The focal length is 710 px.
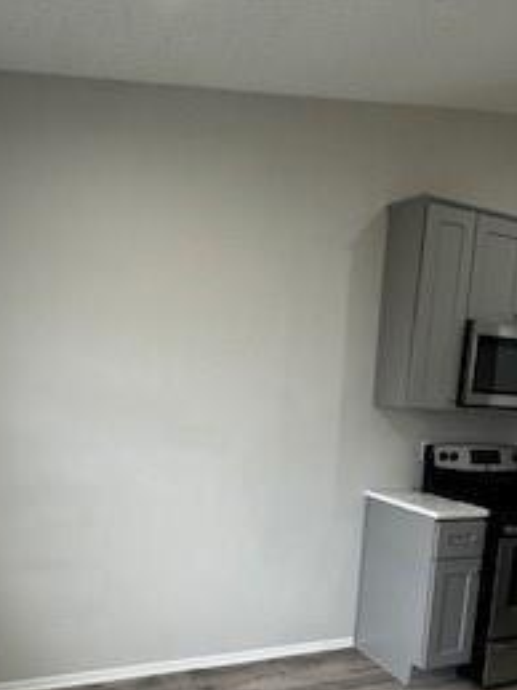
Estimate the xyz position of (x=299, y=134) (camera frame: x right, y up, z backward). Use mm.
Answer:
(201, 884, -3460)

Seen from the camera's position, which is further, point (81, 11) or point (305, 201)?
point (305, 201)

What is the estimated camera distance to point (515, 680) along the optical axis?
122 inches

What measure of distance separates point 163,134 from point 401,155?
113 centimetres

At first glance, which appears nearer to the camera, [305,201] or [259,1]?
[259,1]

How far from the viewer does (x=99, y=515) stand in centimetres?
311

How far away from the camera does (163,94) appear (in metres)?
3.25

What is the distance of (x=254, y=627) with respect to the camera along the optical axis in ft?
11.0

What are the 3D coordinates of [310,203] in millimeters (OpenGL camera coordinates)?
(252, 598, -3471)

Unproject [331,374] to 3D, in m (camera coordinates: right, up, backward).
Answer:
(0.37, -0.17, -3.50)

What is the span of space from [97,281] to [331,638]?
2101 millimetres

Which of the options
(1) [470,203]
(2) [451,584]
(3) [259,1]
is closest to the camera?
(3) [259,1]

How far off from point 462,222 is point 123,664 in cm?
257

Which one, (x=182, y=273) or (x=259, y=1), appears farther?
(x=182, y=273)

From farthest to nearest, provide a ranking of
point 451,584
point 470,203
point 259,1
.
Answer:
point 470,203
point 451,584
point 259,1

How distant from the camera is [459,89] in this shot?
3.26 metres

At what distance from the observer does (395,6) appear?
251 cm

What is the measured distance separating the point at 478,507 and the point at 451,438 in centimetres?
57

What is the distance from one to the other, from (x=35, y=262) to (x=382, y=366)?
162 centimetres

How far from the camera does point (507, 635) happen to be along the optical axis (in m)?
3.05

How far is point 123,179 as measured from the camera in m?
3.18

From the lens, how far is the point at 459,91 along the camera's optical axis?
3.30m

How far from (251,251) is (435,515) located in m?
1.44
